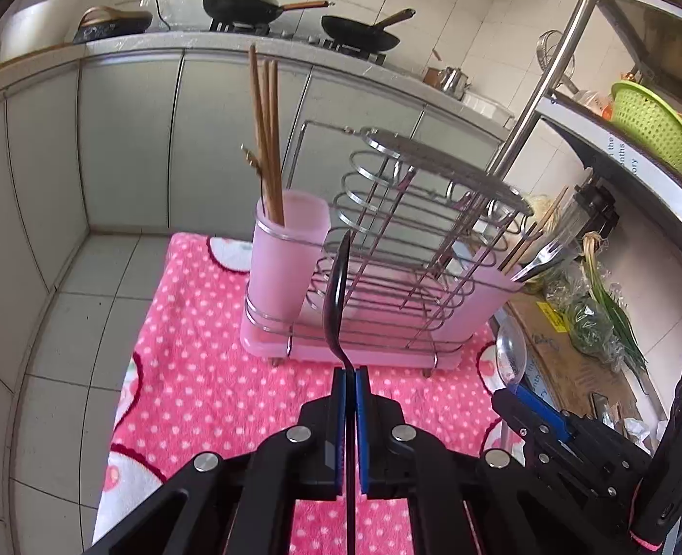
Pick the farther one: the black spoon @ (335, 291) or the surface at (388, 122).
The surface at (388, 122).
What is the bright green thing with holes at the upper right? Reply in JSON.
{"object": "plastic basket"}
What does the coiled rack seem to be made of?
Shiny metal wire
Range to the surface at (551, 203) (centimeters)?
About 54.6 cm.
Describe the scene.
A robot gripper holds a dark utensil upright in a kitchen, in front of a wire rack with pink holders on a pink, white-dotted cloth. Behind it are a tiled floor, pale cabinets and a counter with dark pans on top. On the right are a second black arm or gripper, a metal shelf and some green vegetables.
What is the distance between the camera and the surface at (425, 401) (centimeters)?
About 33.5 cm.
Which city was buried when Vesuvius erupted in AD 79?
Pompeii was buried by the eruption, along with nearby towns such as Herculaneum.
